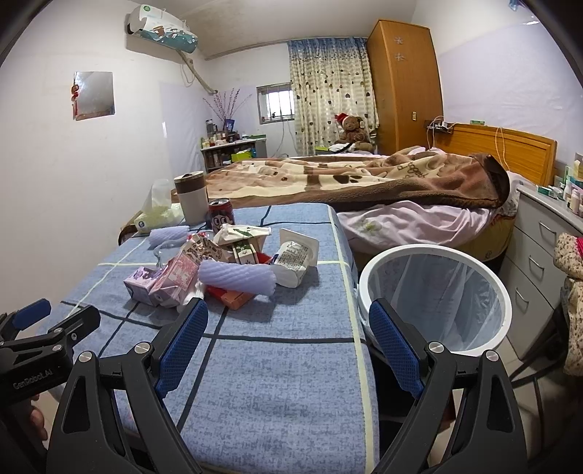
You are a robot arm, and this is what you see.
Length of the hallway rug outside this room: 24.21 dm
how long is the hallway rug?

24.21 dm

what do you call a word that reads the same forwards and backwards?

A palindrome

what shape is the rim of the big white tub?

Round, like a circle

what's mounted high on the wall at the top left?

It's a white air conditioner unit.

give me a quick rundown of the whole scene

It's a bedroom with a blue-topped table in front, holding a pile of mixed items and a couple of cans, with a large white tub to its right. Behind them is a bed with a brown patterned blanket, plus a curtained window and a tall wooden cabinet. Black gripper fingers show along the bottom of the frame.

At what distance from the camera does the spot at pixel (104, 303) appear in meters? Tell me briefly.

Around 0.292 m.

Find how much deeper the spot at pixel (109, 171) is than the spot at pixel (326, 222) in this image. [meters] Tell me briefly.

Approximately 0.699 m.

